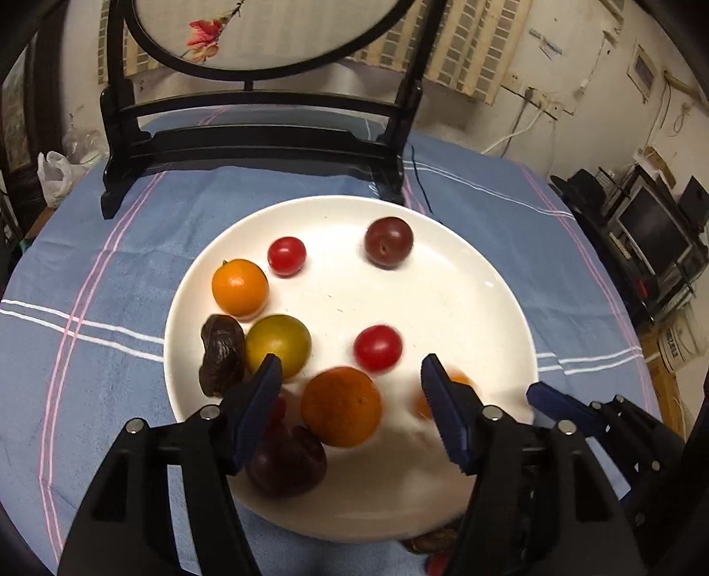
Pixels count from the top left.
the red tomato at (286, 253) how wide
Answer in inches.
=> 1.1 in
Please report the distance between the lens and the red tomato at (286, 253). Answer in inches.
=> 7.5 in
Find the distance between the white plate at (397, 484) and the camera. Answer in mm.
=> 129 mm
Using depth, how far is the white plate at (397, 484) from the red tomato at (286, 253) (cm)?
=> 17.1 cm
